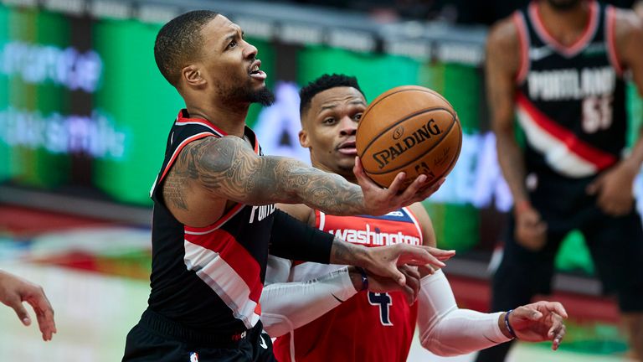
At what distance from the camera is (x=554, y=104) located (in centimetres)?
1369

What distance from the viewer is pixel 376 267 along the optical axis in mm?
8219

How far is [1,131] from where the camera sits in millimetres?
22578

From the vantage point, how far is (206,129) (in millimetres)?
7590

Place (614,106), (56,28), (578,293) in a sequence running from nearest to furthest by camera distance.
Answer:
(614,106), (578,293), (56,28)

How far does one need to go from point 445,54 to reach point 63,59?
4.68 meters

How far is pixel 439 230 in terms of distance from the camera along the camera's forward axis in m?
19.3

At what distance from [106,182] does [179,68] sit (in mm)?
14568

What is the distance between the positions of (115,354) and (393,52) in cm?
566

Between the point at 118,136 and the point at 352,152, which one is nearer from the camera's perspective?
the point at 352,152

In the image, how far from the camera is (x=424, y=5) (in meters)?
21.7

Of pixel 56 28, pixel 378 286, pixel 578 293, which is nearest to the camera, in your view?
pixel 378 286

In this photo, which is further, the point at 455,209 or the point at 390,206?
the point at 455,209

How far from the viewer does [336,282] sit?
8437 millimetres

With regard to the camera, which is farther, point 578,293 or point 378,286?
point 578,293

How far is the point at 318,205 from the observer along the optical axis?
6980 mm

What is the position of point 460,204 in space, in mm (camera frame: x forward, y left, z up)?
(19156, -1210, -208)

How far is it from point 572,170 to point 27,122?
987 cm

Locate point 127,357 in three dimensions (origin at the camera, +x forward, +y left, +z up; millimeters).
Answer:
(8023, 709, -644)

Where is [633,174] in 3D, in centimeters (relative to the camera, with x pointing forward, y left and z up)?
(1306, -186, 4)

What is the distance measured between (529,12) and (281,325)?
557cm

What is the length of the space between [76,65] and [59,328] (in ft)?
21.8

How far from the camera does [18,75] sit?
2230 cm
